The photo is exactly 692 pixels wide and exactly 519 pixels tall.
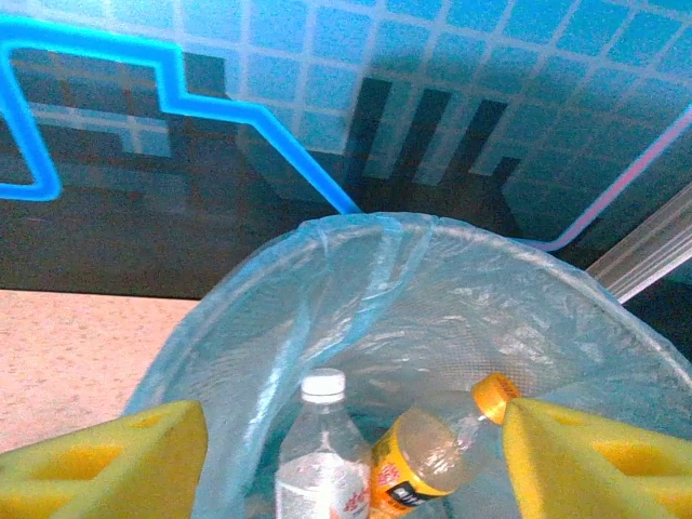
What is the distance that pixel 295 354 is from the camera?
240 mm

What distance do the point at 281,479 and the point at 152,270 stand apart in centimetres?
25.0

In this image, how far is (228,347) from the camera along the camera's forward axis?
0.606 ft

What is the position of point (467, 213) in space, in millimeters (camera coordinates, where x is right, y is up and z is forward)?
(110, 46, 389)

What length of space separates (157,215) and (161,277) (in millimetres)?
96

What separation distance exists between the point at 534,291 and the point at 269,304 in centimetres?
14.6

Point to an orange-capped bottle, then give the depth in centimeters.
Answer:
(433,454), 27.8 centimeters

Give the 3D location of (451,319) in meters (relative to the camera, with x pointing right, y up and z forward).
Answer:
(0.068, -0.036, 0.277)

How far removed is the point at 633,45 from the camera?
266 mm

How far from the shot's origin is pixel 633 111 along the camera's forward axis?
1.002 feet

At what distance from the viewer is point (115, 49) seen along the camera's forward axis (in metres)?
0.25

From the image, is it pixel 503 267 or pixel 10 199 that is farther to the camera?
pixel 10 199

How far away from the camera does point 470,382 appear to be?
30.3cm

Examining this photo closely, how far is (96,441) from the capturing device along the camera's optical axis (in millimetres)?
71

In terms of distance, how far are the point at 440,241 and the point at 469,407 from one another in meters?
0.12

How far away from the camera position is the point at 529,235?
42.1 centimetres

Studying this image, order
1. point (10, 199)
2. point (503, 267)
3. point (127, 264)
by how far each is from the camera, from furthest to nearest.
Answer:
point (127, 264), point (10, 199), point (503, 267)

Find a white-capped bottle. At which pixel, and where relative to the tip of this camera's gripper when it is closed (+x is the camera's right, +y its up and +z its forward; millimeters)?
(317, 460), offset (-22, -100, 196)
